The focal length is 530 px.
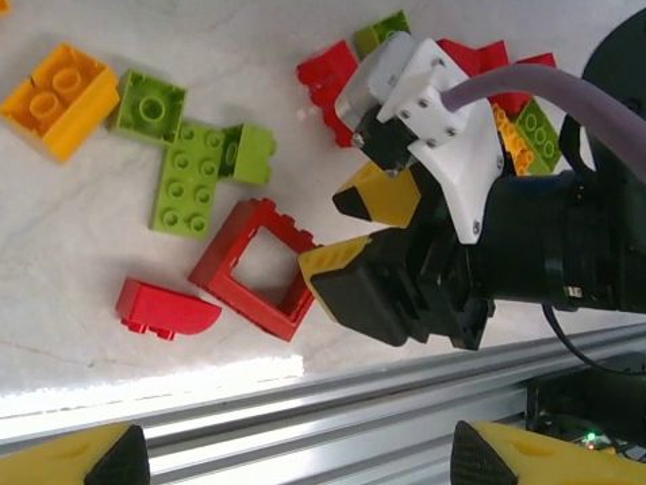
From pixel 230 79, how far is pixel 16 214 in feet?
0.46

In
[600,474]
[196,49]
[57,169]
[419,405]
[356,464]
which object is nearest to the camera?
[600,474]

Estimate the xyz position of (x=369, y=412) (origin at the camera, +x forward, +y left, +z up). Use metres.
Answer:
(0.393, -0.034, -0.126)

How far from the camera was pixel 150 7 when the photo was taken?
28.6 cm

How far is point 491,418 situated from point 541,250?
0.31m

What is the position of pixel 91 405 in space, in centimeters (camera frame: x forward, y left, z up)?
(28.0, 12.6, -8.9)

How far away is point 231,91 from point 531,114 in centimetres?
25.8

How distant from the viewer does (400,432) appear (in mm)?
412

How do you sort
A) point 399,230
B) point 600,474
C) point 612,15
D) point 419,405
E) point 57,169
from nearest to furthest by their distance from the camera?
point 600,474
point 399,230
point 57,169
point 419,405
point 612,15

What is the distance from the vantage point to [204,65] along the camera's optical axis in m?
0.30

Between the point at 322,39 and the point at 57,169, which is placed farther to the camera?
the point at 322,39

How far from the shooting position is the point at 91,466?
0.228 ft

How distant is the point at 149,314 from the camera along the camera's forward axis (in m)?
0.26

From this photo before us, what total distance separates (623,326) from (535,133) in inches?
10.91

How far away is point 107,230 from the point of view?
280 millimetres

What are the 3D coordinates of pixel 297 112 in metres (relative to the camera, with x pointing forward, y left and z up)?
(0.342, 0.016, 0.083)

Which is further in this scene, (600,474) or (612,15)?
(612,15)

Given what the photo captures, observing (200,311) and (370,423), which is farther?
(370,423)

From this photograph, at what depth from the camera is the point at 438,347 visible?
431mm

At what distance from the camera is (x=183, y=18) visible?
296 millimetres

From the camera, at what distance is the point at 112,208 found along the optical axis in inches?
11.05

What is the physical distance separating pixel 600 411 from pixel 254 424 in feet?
1.16

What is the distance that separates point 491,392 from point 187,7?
389 millimetres
